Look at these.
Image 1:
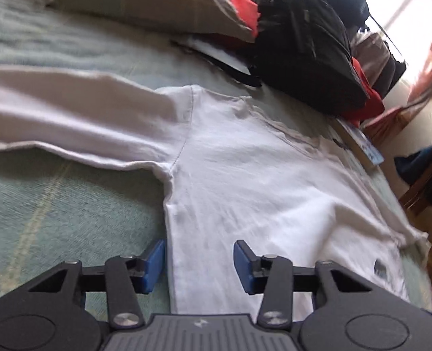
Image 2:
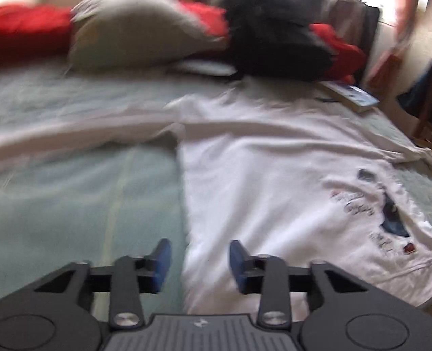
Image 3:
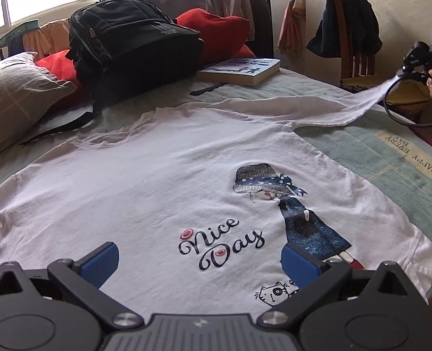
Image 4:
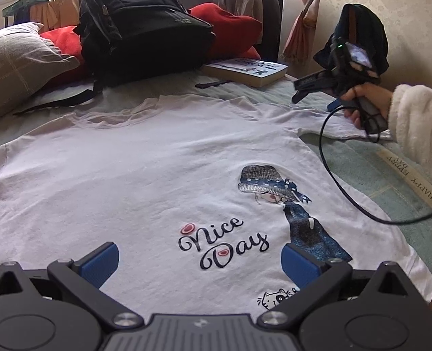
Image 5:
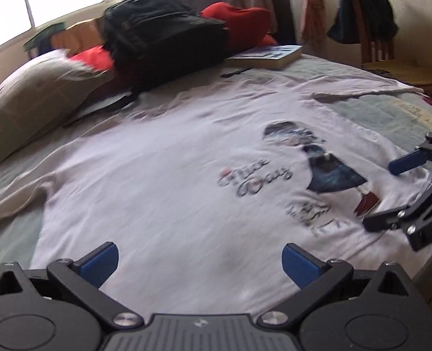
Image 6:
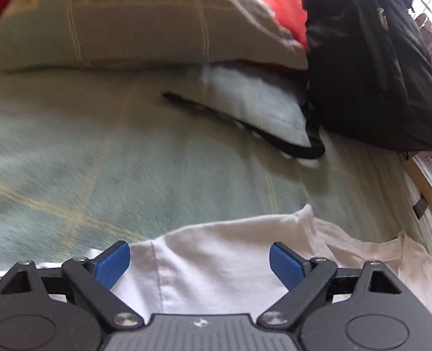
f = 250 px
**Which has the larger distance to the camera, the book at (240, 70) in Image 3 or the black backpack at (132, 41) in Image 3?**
The book.

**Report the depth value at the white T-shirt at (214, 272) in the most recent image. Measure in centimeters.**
Approx. 16.1cm.

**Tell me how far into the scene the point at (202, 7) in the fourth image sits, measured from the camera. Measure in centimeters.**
Approx. 83.9cm.

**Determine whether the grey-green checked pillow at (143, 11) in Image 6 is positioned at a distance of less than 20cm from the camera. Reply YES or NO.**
NO.

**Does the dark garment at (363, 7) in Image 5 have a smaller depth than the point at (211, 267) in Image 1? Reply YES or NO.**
NO.

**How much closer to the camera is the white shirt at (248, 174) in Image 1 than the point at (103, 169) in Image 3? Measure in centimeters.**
7.6cm.

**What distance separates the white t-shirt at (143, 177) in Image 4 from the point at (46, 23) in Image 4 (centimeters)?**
Approx. 170.1cm.

